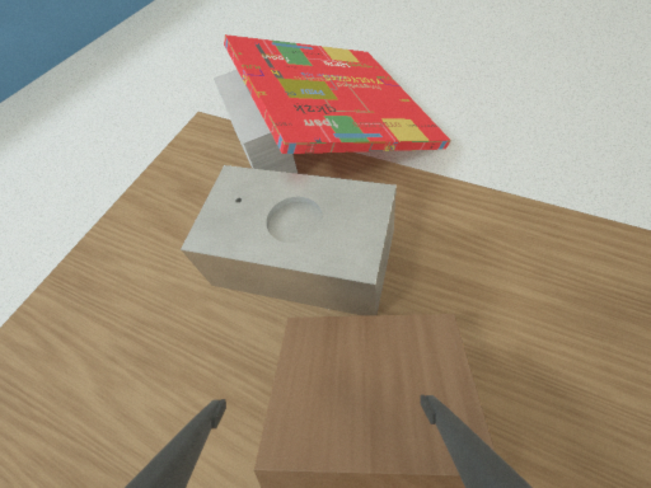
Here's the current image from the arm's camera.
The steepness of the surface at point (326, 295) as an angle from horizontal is 90°.
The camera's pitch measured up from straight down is 33°.
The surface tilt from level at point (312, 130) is 25°.
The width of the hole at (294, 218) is 1.6 inches.
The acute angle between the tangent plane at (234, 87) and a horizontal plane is 0°.
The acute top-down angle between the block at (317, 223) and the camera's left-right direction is 15°.
